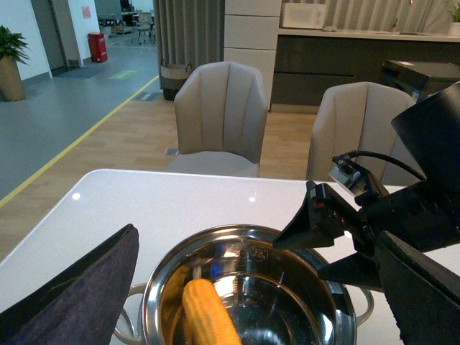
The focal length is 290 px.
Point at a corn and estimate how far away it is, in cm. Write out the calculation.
Position in the image: (210, 321)
Edge pixels: (187, 320), (225, 310)
Apparent span = sqrt((225 - 187)^2 + (320 - 310)^2) = 39 px
Physical span: about 4.6 cm
Depth = focal length * physical span / apparent span = 290 * 4.6 / 39 = 34.2 cm
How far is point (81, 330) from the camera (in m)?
0.069
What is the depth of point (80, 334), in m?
0.069
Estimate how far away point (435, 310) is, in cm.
7.4
